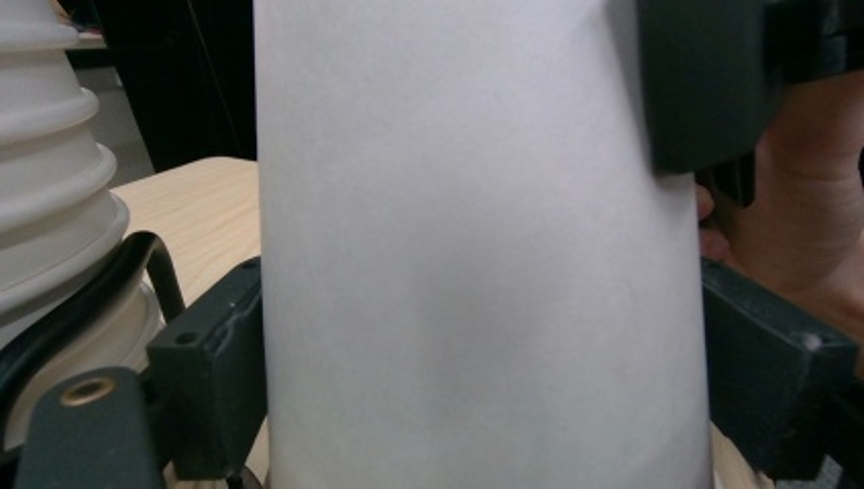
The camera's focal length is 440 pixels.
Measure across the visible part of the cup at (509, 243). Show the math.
Actual span ≈ 6.1 cm
Opposite edges: (264, 250), (698, 238)
Span in the image = √((698 − 264)² + (250 − 238)²) = 434 px
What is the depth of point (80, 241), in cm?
8.8
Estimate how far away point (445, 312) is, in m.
0.051
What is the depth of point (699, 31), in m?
0.047
